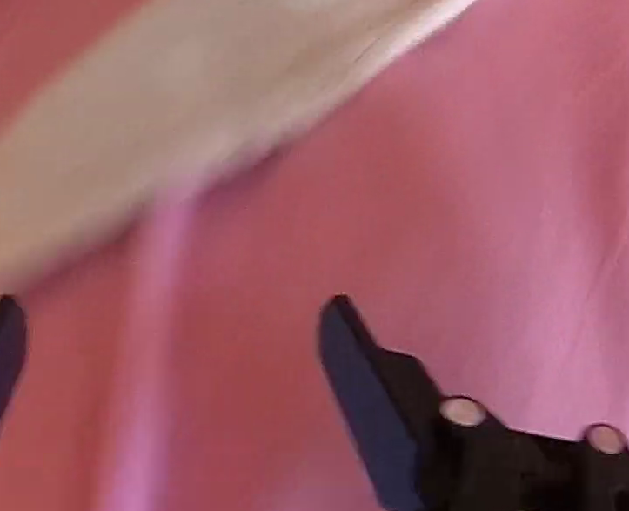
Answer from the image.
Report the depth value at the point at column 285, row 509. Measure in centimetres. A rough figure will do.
Approx. 13 cm

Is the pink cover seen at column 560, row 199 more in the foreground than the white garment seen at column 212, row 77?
Yes

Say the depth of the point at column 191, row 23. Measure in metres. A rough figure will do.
Approx. 0.20 m

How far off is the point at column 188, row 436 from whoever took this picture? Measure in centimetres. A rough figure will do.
Approx. 15 cm

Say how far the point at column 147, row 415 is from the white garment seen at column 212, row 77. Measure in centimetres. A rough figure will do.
Approx. 12 cm

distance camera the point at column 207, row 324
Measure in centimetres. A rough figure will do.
Approx. 16 cm

